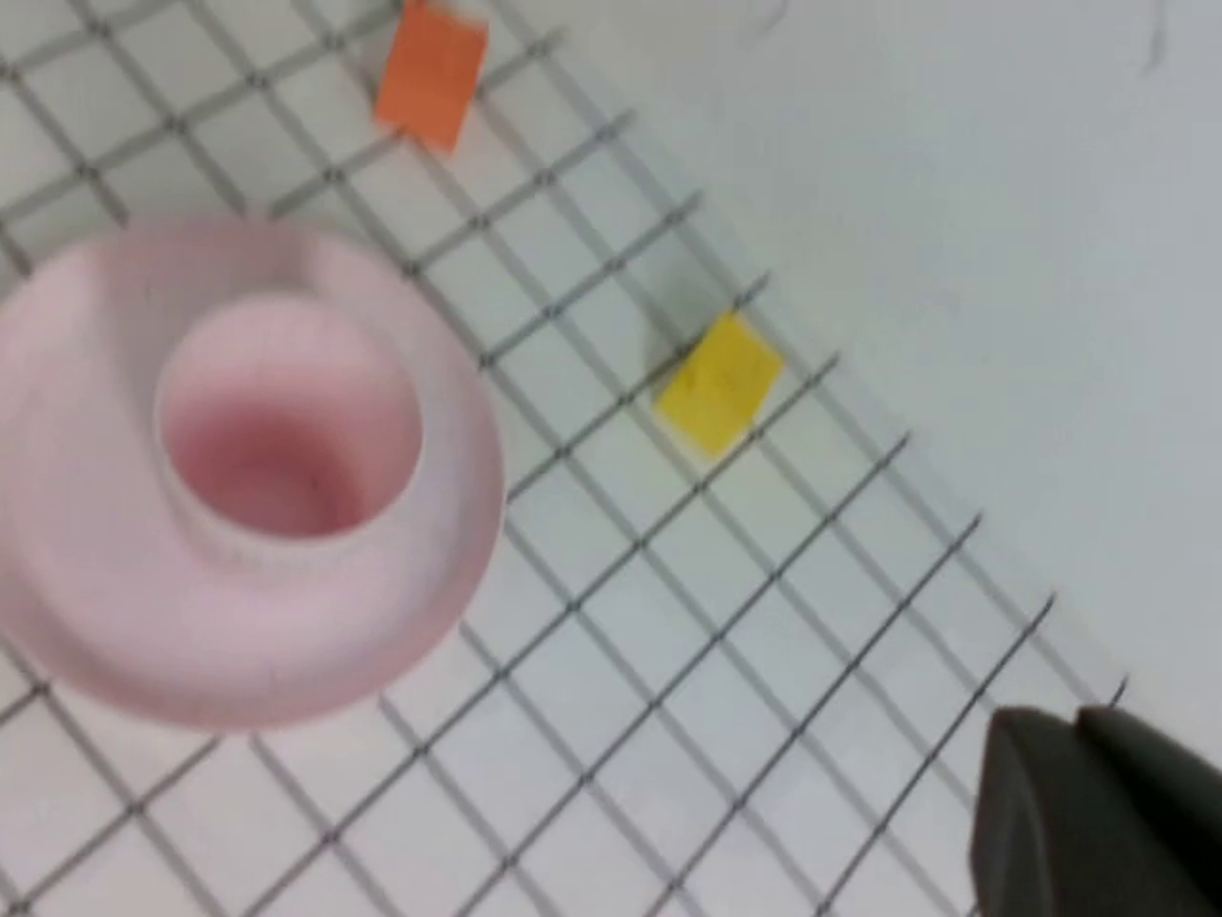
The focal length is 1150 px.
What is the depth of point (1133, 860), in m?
0.085
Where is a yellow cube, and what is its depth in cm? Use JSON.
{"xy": [718, 386], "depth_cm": 48.2}
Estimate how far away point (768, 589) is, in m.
0.486
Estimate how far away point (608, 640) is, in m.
0.454
